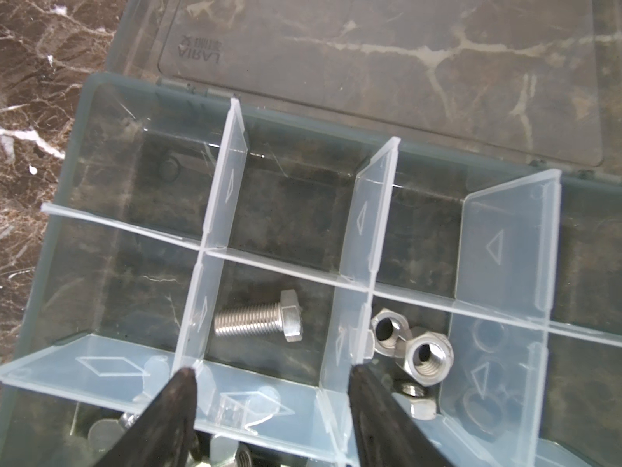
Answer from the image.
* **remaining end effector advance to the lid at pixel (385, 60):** 145 millimetres
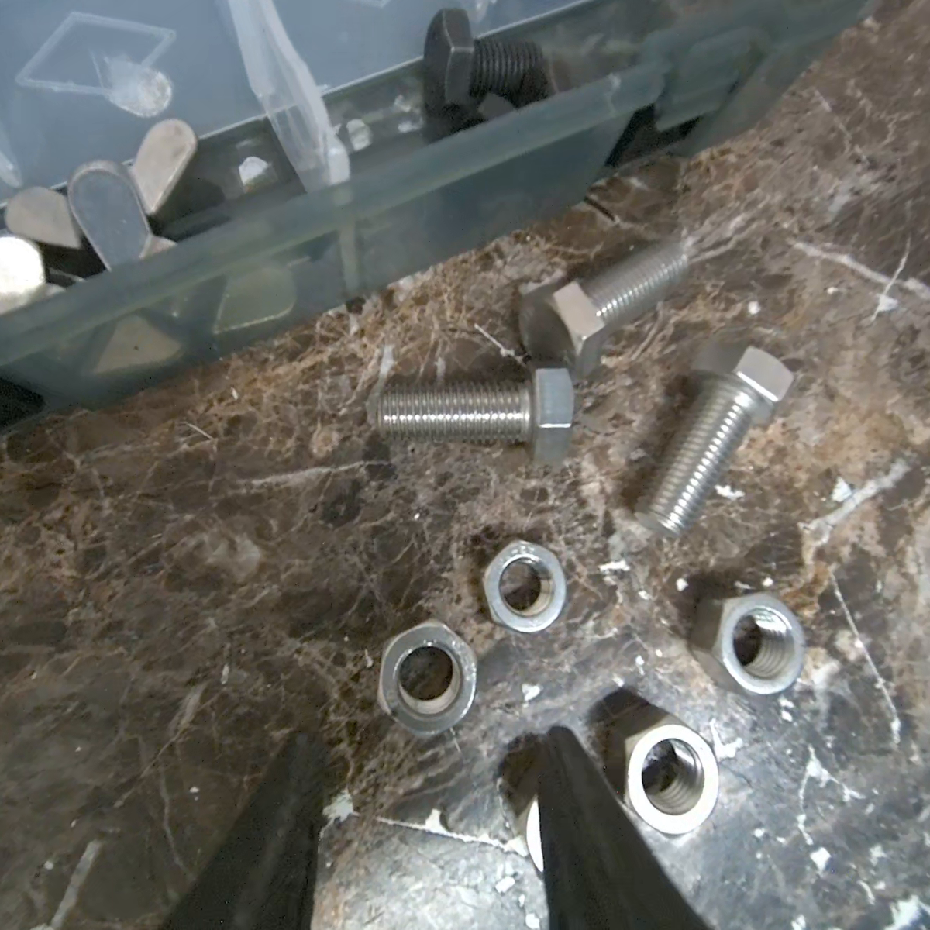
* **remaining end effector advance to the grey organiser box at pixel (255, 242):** 49 millimetres
